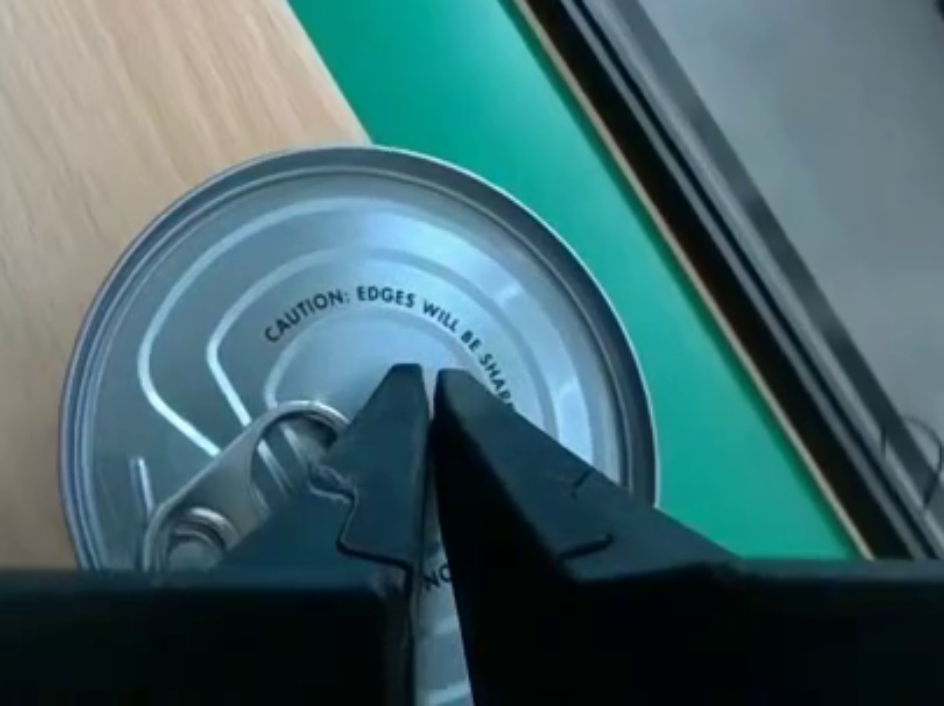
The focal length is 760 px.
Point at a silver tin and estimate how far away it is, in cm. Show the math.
Location: (343, 264)
Edge pixels: (69, 378), (612, 307)
Span in the image = √((612 - 69)² + (378 - 307)²) = 548 px
Physical span ≈ 8.1 cm
Distance = focal length · physical span / span in the image = 760 · 8.1 / 548 = 11.2 cm
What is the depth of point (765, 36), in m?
1.538
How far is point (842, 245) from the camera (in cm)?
143.3
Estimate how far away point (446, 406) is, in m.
0.094
